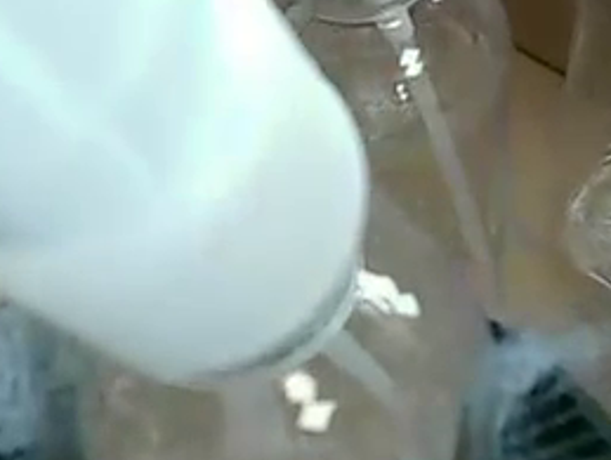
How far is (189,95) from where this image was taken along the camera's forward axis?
0.072 metres

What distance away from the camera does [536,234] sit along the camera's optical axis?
9.41 inches

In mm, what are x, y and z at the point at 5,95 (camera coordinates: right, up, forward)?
(-18, 8, 63)

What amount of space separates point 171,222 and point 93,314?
0.034 ft

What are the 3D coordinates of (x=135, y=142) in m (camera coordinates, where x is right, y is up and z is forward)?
(-0.011, 0.006, 0.070)

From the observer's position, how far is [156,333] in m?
0.080

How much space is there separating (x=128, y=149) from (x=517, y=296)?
173mm

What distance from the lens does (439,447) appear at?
0.345 feet

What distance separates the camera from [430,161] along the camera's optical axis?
0.565 feet

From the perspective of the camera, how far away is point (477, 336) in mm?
110

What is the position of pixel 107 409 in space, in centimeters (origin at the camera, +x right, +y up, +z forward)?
(-1.9, -1.8, 10.3)

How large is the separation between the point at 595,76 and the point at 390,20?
56mm

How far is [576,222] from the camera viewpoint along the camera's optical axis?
0.778 feet

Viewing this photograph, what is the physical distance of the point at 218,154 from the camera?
7.4 cm

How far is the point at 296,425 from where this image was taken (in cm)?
10.0

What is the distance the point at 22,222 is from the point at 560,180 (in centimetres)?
18.9

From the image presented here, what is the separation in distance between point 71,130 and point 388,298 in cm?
4.4

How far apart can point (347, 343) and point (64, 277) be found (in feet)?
0.107
